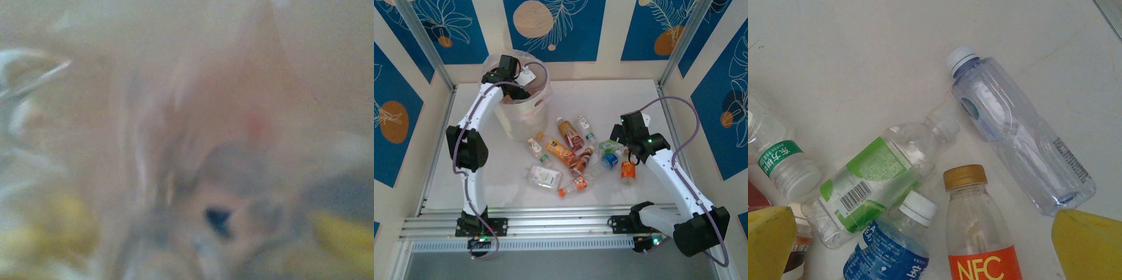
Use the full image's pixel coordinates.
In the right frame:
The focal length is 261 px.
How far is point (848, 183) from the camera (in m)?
0.225
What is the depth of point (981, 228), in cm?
21.7
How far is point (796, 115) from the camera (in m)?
0.307
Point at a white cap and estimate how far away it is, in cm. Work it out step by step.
Pixel: (962, 59)
Opposite edges: (948, 67), (972, 49)
Size in pixels = sqrt((972 - 948)^2 + (67 - 49)^2) = 30 px
Physical size ≈ 3.0 cm
Distance = focal length * physical size / size in pixels = 261 * 3.0 / 30 = 26.1 cm
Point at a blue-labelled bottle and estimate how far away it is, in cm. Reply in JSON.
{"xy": [891, 257], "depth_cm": 20.1}
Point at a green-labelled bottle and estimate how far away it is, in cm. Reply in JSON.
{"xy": [874, 184], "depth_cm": 22.3}
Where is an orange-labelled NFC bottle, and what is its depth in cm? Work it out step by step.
Pixel: (981, 233)
Opposite edges: (945, 233), (1006, 224)
Size in pixels = sqrt((1006 - 945)^2 + (233 - 224)^2) = 62 px
Physical size ≈ 5.4 cm
Distance = focal length * physical size / size in pixels = 261 * 5.4 / 62 = 22.7 cm
